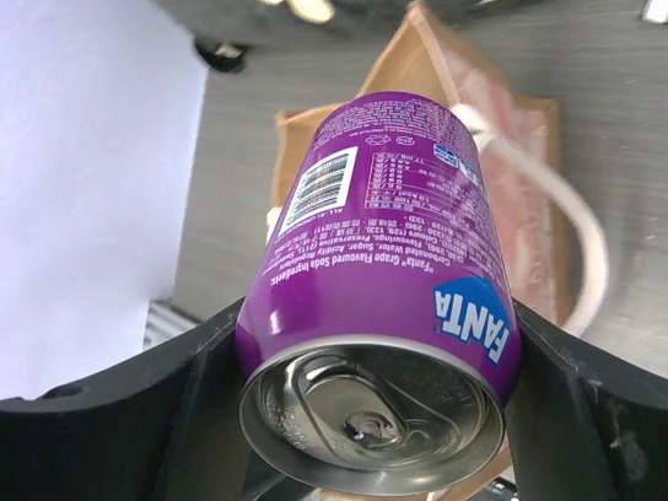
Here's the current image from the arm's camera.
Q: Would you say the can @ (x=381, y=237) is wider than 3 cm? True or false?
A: True
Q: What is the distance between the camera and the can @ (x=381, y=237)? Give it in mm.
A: 97
